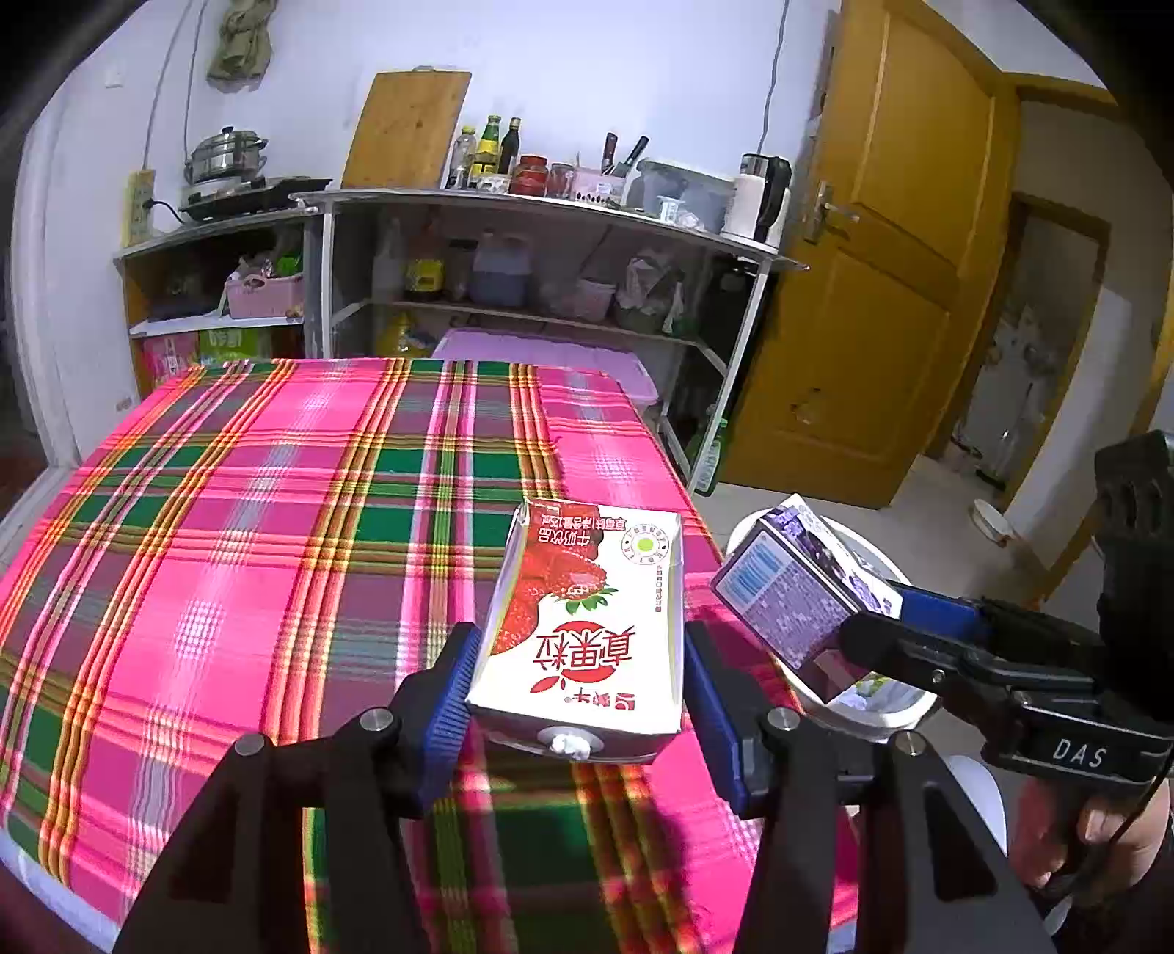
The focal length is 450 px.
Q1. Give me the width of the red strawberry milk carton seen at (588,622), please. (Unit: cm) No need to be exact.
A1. 5cm

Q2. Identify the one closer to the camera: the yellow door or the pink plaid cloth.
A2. The pink plaid cloth

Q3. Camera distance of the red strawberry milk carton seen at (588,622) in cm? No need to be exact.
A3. 11cm

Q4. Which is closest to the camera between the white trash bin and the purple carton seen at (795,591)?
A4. The purple carton

